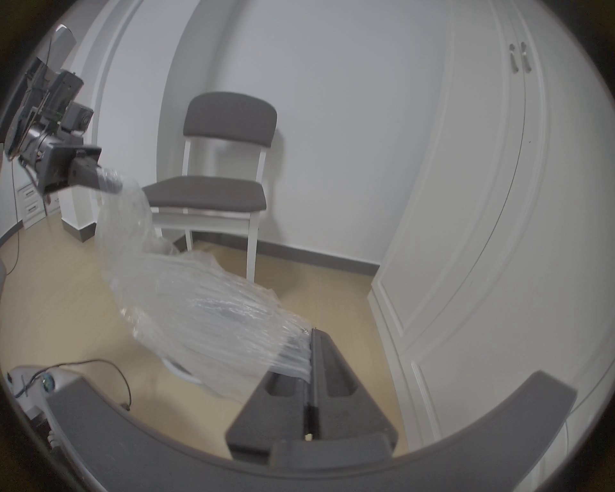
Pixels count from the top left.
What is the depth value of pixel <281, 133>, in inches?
27.0
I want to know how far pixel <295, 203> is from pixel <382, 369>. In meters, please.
0.844
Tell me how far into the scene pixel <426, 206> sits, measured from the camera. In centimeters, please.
49.2
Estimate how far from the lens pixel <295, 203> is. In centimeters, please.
84.9
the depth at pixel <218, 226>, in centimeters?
40.4
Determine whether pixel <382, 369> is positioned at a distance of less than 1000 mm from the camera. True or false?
True.
